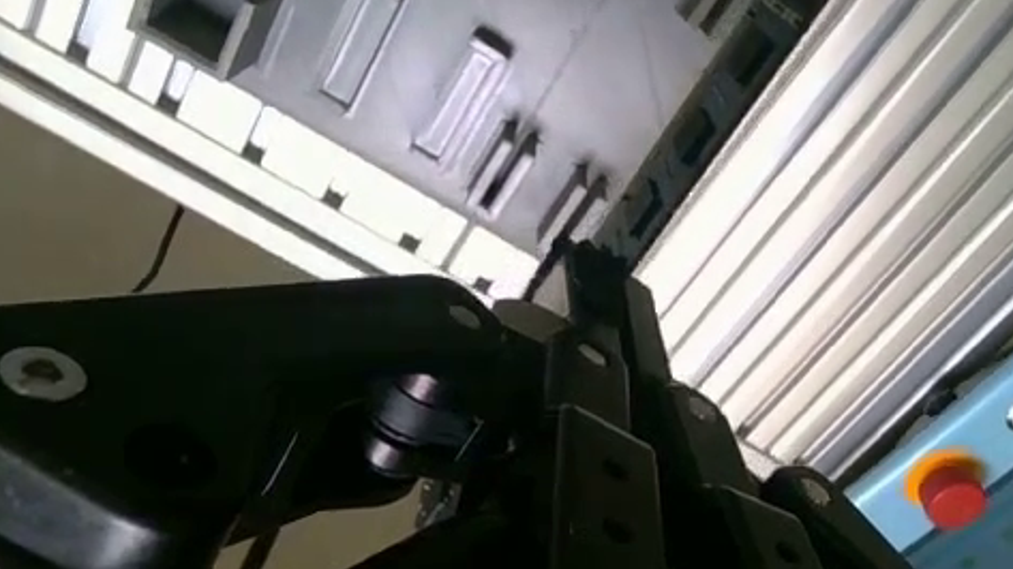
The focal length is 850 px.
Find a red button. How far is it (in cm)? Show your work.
Location: (951, 495)
Endpoints: (925, 510), (979, 483)
Apparent span = sqrt((979 - 925)**2 + (510 - 483)**2) = 60 px
Physical span ~ 2.7 cm
Distance from the camera = focal length * physical span / apparent span = 850 * 2.7 / 60 = 38.2 cm
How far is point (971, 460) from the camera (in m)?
0.40
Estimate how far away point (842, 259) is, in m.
0.40
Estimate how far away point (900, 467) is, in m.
0.41
